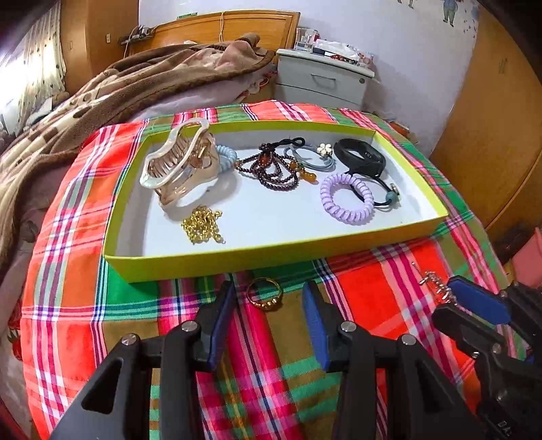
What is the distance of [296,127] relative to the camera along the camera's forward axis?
0.693ft

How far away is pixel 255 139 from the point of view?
0.212m

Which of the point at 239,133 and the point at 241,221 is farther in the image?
the point at 239,133

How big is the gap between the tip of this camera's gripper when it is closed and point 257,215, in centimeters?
5.7

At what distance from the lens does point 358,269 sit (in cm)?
14.0

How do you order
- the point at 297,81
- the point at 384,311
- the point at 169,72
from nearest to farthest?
the point at 384,311 → the point at 169,72 → the point at 297,81

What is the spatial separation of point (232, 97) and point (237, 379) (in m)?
0.706

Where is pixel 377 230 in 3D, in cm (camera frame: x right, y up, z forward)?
(7.2, 0.1, 12.4)

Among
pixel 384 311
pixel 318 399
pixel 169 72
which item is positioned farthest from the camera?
pixel 169 72

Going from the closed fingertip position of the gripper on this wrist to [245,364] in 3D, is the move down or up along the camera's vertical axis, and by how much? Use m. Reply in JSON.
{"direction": "down", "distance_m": 0.039}

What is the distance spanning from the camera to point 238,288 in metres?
0.126

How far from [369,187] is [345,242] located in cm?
10.8

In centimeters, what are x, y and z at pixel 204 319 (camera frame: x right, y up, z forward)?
(-2.8, -3.8, 8.3)

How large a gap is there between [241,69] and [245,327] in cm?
73.4

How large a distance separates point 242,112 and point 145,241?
23.2 cm

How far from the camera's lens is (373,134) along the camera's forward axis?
9.00 inches

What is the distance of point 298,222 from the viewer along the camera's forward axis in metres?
0.160

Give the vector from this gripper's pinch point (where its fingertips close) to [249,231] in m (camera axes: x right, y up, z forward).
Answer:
(-0.013, 0.036, 0.020)

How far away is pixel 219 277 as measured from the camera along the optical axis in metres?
0.130

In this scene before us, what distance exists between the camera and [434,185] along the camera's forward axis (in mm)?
227

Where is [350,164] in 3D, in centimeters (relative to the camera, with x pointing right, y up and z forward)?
(9.1, 7.6, 20.9)

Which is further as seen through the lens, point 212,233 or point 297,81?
point 297,81

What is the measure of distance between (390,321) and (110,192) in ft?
0.886

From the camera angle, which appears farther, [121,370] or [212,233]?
[212,233]

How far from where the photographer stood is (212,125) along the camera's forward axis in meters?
0.190

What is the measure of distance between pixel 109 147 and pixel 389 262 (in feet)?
1.158

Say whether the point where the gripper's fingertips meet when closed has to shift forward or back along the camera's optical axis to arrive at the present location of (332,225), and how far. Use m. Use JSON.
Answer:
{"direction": "forward", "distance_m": 0.031}
